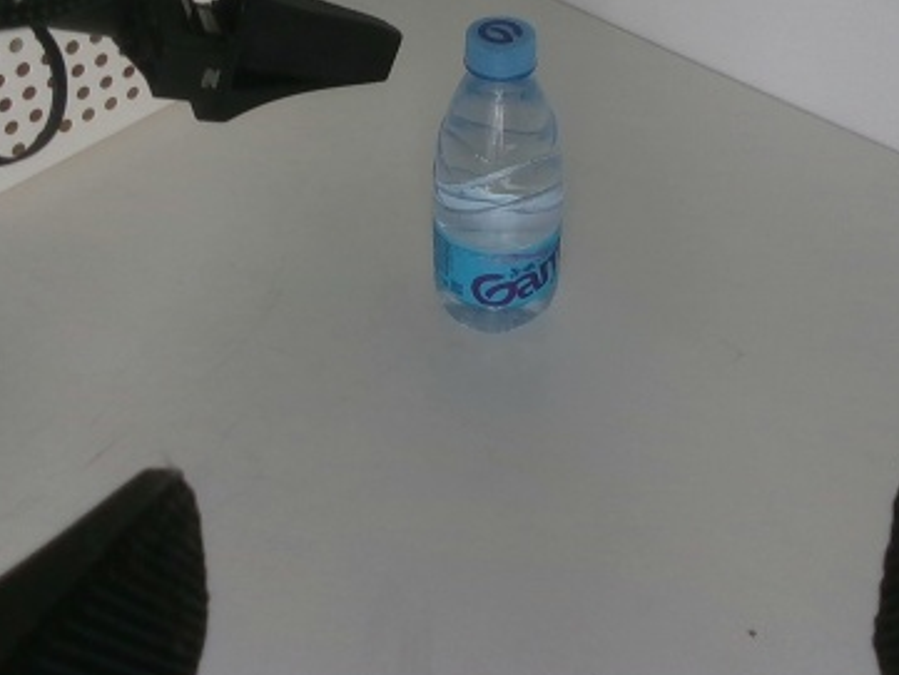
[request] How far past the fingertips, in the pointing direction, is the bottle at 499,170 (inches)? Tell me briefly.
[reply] Approx. 15.4 inches.
